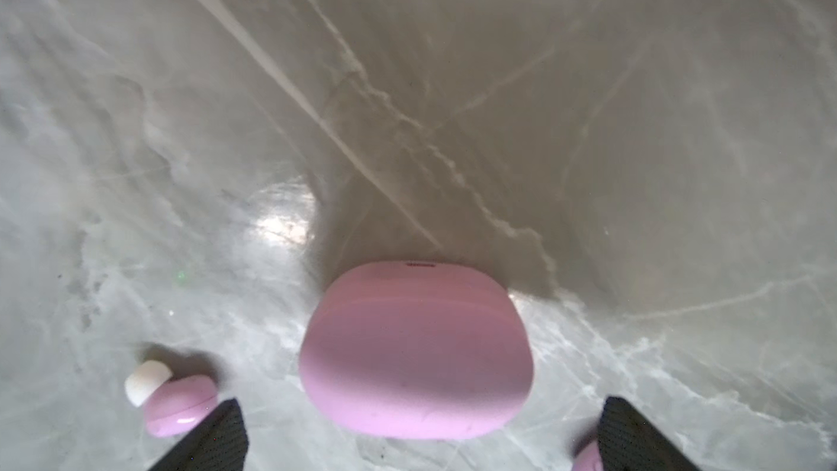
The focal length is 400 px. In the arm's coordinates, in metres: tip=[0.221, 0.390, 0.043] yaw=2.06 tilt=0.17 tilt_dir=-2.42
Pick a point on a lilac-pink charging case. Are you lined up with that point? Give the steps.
Lilac-pink charging case: pixel (415, 356)
Going straight down, the gripper lands at: (413, 395)
Offset right in the picture ≈ 0.000 m
Offset up in the picture ≈ 0.011 m
Picture right, in the arm's axes = (cos(yaw), sin(yaw)) = (cos(2.06), sin(2.06)) = (-0.470, 0.883)
Picture up, in the arm's axes = (-sin(yaw), cos(yaw)) = (-0.883, -0.470)
Move = offset right × picture right + offset up × picture up = 0.000 × (-0.470, 0.883) + 0.011 × (-0.883, -0.470) = (-0.010, -0.005) m
New position = tip + move = (0.221, 0.390) + (-0.010, -0.005) = (0.211, 0.385) m
Length of the move = √((-0.010)² + (-0.005)²) = 0.011 m
Lined up (within 0.02 m)? 0.011 < 0.02, so yes
